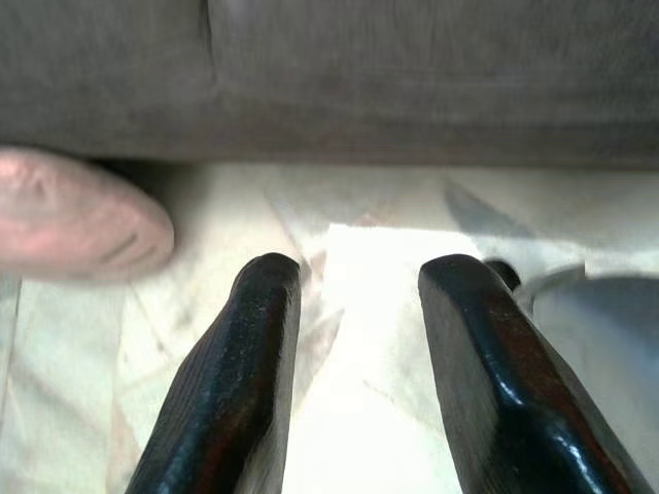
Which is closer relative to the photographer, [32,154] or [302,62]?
[302,62]

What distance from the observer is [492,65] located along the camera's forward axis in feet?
0.898

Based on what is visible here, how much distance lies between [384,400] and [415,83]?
0.501m

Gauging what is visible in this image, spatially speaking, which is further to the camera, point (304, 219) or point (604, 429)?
point (304, 219)

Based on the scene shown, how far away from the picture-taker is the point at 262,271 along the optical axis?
8.6 cm

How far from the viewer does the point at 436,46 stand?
27.4cm

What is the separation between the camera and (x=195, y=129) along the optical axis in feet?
1.327

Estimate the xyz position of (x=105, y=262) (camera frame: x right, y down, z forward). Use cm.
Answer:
(-34.2, 2.8, 62.1)

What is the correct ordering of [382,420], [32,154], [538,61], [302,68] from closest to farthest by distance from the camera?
[538,61] < [302,68] < [32,154] < [382,420]

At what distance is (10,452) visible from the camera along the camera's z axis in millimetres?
841

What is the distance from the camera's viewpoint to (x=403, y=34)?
274 mm

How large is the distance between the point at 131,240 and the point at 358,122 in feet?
1.360

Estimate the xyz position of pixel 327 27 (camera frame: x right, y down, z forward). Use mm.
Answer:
(-3, -149, 284)

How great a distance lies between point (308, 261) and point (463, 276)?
0.627 metres

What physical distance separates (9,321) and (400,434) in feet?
2.721

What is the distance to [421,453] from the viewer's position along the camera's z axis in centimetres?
62.1

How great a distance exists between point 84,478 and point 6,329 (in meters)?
0.352

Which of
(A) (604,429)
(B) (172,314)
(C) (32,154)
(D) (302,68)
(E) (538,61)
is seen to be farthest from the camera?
(B) (172,314)

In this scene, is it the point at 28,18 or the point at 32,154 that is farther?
the point at 32,154

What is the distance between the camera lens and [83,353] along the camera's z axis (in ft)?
2.659

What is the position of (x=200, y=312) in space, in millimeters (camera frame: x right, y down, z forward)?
(-239, 123, 747)

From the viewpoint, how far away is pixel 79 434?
79.7 cm

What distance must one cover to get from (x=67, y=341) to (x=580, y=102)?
0.933m
